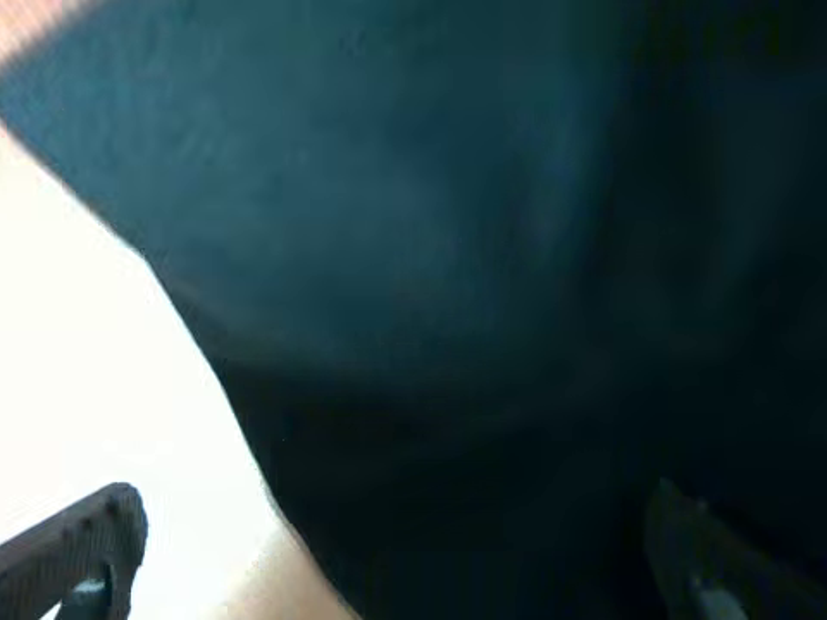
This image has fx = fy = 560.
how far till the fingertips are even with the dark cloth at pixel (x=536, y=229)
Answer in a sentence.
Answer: Counting only the direction the gripper points, the dark cloth is ahead of the jaw tips by 9.5 cm.
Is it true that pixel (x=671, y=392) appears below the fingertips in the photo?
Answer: No.
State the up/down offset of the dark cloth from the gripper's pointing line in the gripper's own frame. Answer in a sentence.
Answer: In the end effector's frame, the dark cloth's up/down displacement from the approach line is 1.9 cm up.
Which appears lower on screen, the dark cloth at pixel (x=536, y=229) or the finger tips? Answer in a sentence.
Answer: The finger tips are lower in the image.
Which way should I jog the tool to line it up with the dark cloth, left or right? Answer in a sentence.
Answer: In the photo, the dark cloth is found to the right of the gripper.
